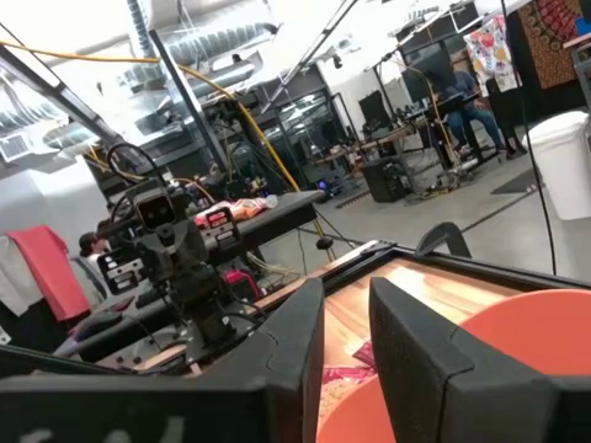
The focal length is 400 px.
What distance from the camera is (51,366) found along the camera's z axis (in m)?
0.611

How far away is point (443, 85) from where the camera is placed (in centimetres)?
424.9

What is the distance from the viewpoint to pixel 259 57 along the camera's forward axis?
4966mm

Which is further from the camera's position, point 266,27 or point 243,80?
point 243,80

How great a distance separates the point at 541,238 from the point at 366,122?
3.041 meters

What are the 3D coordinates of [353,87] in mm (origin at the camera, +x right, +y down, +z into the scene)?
(772, -1753, 5206)

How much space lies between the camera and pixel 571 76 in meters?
4.144

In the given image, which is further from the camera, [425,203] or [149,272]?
[425,203]

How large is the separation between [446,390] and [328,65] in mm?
5505

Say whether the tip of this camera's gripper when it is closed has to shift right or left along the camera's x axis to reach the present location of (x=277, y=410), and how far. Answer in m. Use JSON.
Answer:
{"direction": "left", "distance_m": 0.018}

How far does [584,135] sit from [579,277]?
965 millimetres

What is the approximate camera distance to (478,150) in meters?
4.410

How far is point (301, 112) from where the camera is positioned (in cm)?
518.5

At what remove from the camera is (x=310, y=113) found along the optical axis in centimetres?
519.7

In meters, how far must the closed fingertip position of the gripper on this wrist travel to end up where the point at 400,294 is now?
0.019

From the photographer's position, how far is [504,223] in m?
2.831

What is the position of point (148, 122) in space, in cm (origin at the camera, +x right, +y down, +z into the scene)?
(-168.4, -113.9, 465.2)

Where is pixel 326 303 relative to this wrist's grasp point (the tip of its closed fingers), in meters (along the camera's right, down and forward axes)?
(0.041, 0.126, 0.598)

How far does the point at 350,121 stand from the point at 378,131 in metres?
0.424

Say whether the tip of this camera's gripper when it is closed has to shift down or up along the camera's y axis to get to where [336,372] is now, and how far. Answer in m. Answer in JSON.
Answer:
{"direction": "down", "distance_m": 0.158}

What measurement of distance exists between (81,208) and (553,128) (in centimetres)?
425.1

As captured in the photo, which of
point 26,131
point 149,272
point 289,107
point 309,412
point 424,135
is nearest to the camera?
point 309,412

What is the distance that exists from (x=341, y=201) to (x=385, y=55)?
191.8cm

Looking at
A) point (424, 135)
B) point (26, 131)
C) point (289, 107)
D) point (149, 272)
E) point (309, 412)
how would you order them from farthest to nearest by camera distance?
point (289, 107), point (424, 135), point (26, 131), point (149, 272), point (309, 412)

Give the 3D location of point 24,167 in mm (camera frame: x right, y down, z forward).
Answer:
(-2703, -534, 4071)

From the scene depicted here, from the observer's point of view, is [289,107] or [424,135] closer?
[424,135]

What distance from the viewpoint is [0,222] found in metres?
3.763
